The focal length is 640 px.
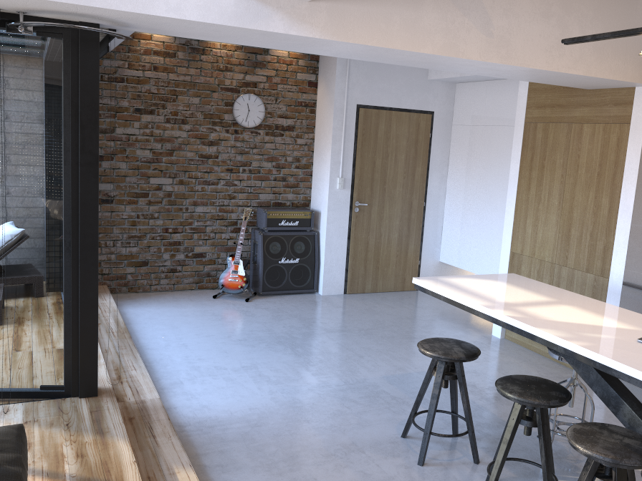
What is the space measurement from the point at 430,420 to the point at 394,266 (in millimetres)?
4015

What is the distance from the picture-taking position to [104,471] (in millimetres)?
2877

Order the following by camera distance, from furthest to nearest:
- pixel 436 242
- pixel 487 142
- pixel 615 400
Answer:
pixel 436 242 → pixel 487 142 → pixel 615 400

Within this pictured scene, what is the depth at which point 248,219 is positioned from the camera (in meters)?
6.97

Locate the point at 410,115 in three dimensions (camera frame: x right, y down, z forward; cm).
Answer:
(102, -142, 719)

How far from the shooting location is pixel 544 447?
2.95m

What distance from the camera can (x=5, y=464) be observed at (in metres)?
2.22

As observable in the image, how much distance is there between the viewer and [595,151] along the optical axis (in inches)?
192

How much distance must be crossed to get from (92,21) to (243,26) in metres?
0.80

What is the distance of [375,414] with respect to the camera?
4.10 m

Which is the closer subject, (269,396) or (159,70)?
(269,396)

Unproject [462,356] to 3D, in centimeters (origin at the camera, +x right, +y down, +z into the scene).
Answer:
(77, 63, 342)

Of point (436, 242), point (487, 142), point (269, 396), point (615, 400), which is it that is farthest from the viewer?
point (436, 242)

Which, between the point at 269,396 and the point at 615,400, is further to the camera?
the point at 269,396

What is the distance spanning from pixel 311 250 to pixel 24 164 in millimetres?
4003

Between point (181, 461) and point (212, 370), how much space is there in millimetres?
1519

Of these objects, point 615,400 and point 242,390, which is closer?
point 615,400

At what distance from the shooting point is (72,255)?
3.50 m

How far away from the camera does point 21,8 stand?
305 centimetres

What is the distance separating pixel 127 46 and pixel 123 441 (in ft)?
14.3

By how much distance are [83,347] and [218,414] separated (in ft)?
3.04

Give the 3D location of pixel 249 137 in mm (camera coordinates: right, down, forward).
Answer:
(-776, -1129, 6952)

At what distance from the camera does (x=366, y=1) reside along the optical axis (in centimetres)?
338
